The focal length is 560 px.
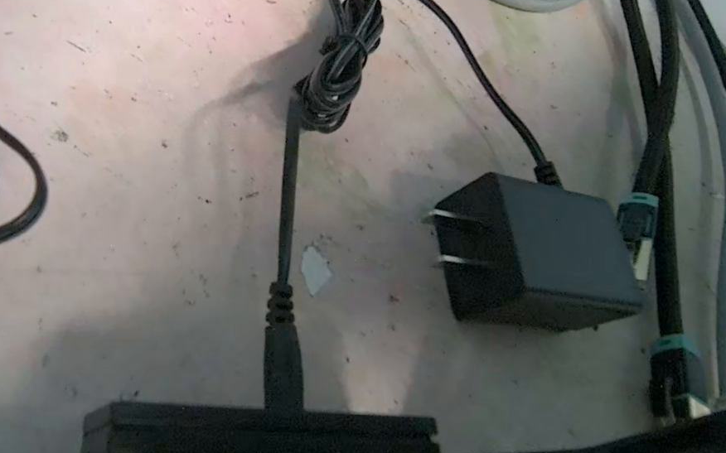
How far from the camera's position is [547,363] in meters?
0.195

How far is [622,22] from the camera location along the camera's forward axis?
1.093 ft

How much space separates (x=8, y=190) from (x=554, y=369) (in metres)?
0.166

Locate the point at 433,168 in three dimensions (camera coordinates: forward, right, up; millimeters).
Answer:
(198, 21, 18)

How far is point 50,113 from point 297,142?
70mm

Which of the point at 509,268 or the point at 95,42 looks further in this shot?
the point at 509,268

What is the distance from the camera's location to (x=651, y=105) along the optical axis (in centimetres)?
28.5

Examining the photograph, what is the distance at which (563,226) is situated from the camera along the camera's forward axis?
180 mm

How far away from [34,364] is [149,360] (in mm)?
24

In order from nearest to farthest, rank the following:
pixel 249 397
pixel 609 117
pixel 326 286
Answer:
pixel 249 397 < pixel 326 286 < pixel 609 117

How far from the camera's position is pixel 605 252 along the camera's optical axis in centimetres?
18.7

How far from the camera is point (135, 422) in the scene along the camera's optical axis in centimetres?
8.5

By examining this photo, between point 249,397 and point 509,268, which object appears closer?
point 249,397

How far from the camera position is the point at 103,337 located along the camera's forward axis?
114 millimetres

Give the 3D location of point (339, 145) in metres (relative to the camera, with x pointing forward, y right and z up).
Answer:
(0.177, -0.009, 0.024)

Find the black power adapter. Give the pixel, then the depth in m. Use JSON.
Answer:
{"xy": [537, 254], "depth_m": 0.168}

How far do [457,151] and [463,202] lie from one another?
35 millimetres

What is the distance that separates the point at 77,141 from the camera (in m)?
0.125
